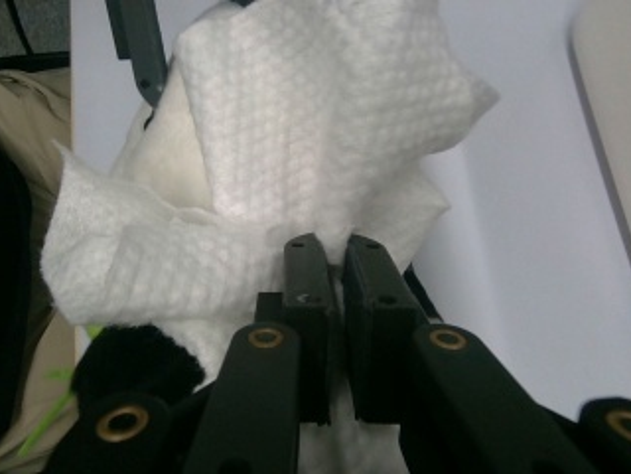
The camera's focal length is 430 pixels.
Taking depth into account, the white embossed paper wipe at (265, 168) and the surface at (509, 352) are nineteen centimetres apart.
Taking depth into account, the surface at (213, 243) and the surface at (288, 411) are six centimetres apart.
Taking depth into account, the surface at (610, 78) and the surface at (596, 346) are sixteen centimetres apart.
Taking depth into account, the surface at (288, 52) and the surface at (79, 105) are nineteen centimetres apart.
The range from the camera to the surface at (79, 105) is twenty-five centimetres.
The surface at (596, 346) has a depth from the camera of twenty-five centimetres.
